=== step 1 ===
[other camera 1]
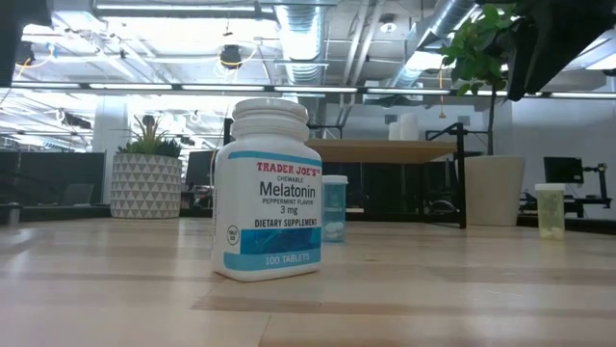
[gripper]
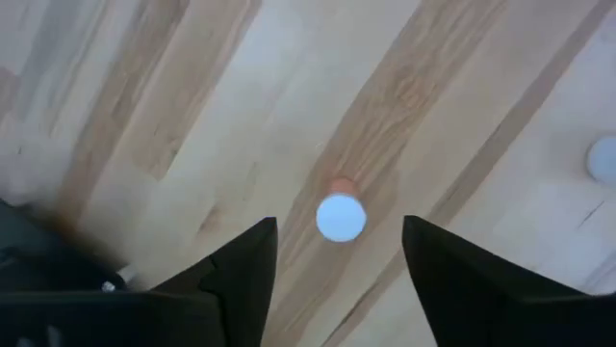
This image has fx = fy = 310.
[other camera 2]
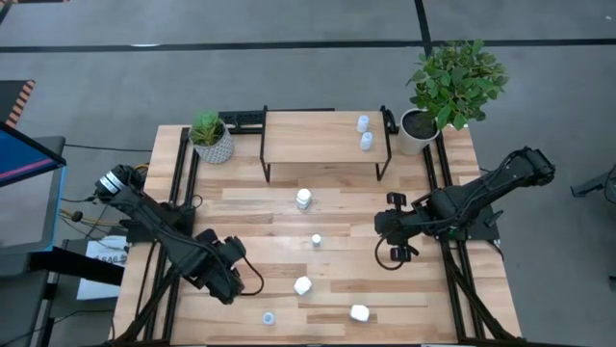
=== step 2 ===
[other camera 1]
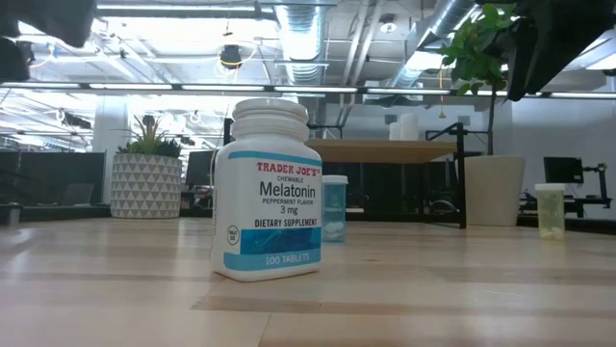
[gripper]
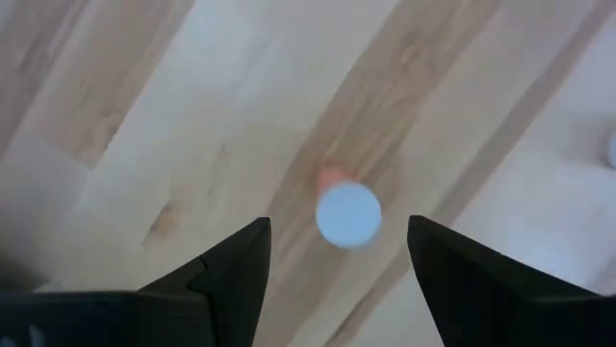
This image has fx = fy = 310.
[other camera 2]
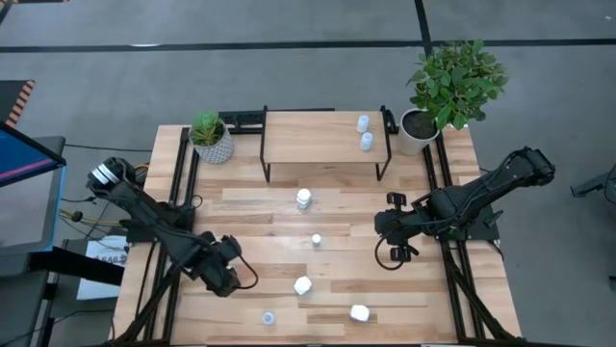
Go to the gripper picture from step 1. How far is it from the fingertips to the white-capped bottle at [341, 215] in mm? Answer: 58mm.
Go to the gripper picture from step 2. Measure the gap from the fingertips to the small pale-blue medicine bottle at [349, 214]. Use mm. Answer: 17mm.
